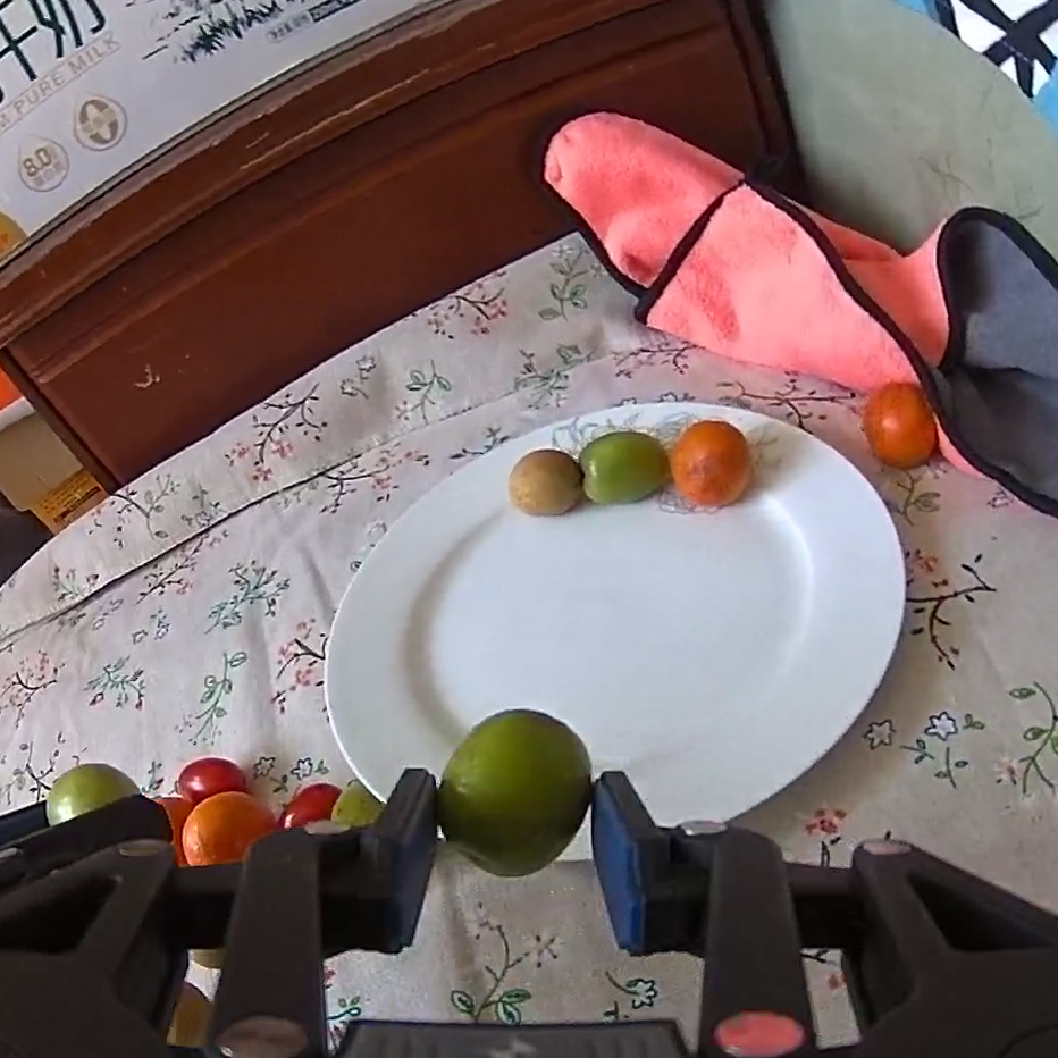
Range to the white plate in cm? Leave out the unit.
28.0
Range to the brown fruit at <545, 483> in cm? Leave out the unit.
32.4
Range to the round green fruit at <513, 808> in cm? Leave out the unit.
13.5
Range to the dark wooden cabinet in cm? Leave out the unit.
39.4
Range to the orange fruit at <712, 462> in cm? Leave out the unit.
29.3
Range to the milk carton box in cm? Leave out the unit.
34.3
